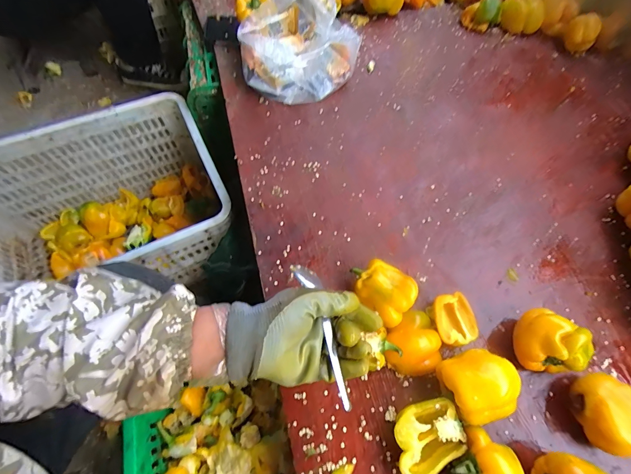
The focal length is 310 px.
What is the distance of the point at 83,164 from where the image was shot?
75.1cm

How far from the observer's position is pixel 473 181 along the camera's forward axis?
0.55 meters

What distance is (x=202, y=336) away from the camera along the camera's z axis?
269 mm

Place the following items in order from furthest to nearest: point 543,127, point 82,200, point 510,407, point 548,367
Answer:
point 82,200 > point 543,127 > point 548,367 > point 510,407

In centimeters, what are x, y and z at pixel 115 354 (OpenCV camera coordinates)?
(-15.4, 9.1, 24.6)

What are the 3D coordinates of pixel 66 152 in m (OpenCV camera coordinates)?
(-0.543, -0.184, 0.695)

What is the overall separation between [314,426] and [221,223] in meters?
0.36

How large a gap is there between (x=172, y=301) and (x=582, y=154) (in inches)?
28.69

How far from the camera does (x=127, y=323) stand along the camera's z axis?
0.26 meters

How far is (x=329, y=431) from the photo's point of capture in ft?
1.26

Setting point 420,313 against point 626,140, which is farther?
point 626,140

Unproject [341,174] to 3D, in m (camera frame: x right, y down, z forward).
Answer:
(0.047, -0.111, 0.552)

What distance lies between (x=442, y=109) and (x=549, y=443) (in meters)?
0.57

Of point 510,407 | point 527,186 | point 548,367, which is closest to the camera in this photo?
point 510,407

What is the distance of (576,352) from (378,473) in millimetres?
268

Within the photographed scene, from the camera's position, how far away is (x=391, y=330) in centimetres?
41.8

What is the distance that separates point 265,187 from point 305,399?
327 millimetres

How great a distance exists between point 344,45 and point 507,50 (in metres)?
0.40

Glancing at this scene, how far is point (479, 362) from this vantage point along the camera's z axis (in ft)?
1.19

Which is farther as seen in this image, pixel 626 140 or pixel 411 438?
pixel 626 140

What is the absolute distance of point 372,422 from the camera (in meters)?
0.39

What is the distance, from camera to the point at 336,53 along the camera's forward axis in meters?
0.63

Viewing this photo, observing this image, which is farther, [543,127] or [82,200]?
[82,200]
